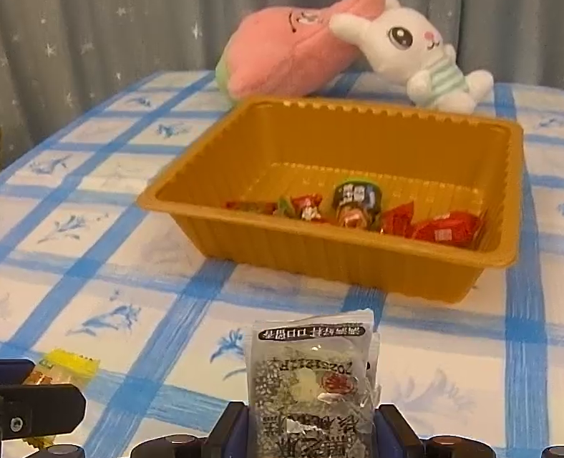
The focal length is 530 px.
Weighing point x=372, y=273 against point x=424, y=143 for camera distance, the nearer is point x=372, y=273.
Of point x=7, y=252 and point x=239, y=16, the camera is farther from point x=239, y=16.
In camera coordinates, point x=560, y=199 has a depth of 46 centimeters.
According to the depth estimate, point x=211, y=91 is 79 centimeters from the camera.
